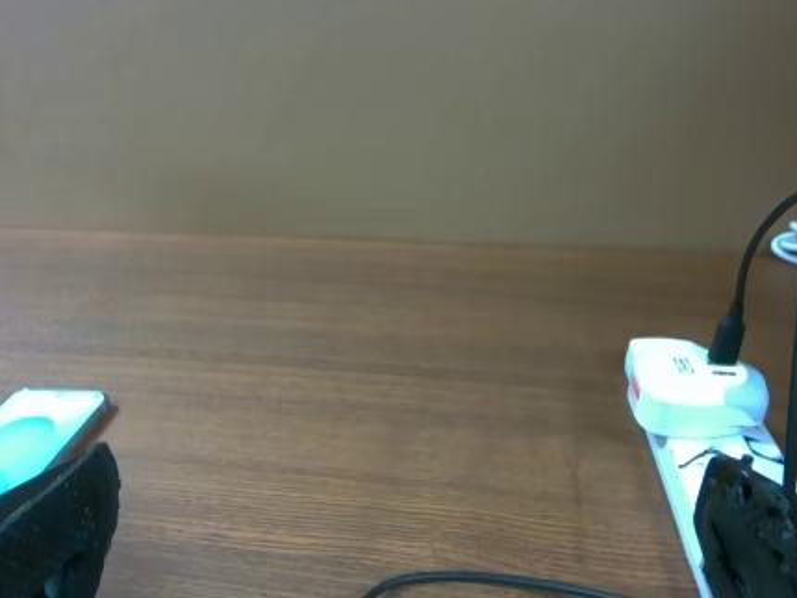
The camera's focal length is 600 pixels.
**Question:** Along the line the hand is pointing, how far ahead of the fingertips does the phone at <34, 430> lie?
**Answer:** 21.6 cm.

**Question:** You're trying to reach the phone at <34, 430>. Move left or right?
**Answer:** Left.

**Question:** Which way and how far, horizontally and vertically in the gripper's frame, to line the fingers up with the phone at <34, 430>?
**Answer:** 23.1 cm left, 17.3 cm down.

